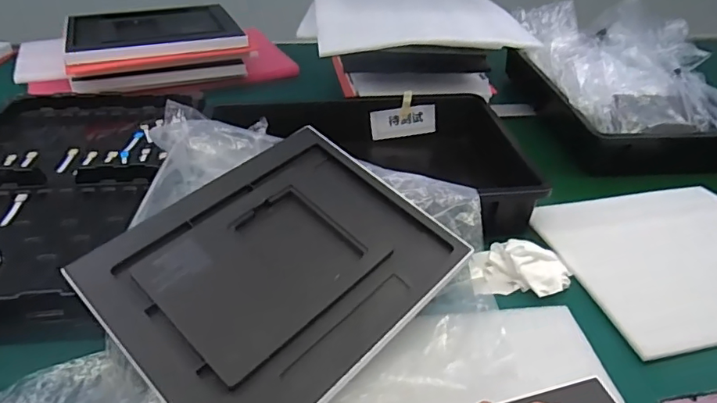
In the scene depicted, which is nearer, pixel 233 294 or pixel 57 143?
pixel 233 294

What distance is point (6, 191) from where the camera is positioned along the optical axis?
0.658 meters

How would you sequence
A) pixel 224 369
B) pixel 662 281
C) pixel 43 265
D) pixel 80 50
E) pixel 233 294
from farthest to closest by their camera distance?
pixel 80 50 → pixel 662 281 → pixel 43 265 → pixel 233 294 → pixel 224 369

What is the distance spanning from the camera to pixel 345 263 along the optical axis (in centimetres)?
51.8

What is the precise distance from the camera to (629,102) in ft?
2.532

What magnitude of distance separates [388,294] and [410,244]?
58 millimetres

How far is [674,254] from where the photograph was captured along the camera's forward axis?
0.664 meters

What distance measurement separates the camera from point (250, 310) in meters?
0.478

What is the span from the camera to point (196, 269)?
496 millimetres

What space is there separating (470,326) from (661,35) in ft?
2.548

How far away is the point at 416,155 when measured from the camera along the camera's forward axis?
86.0 cm

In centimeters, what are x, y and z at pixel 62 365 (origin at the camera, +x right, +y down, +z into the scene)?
(-26.7, 14.8, 48.6)

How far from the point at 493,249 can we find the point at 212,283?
1.057 ft

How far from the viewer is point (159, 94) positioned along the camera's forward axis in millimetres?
861

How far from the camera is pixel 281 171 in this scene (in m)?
0.575

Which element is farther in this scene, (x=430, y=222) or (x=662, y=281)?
(x=662, y=281)

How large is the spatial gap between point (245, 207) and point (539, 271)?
325 millimetres

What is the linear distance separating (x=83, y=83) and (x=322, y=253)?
62.0 centimetres

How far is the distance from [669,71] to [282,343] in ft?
2.405

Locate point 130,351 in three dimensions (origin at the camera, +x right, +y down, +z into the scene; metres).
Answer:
(-0.186, 0.122, 0.439)

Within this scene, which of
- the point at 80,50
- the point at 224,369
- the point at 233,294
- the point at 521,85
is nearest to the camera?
the point at 224,369

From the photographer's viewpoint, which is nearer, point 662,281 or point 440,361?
point 440,361

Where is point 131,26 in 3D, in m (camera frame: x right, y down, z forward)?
(-0.415, -0.322, 0.959)
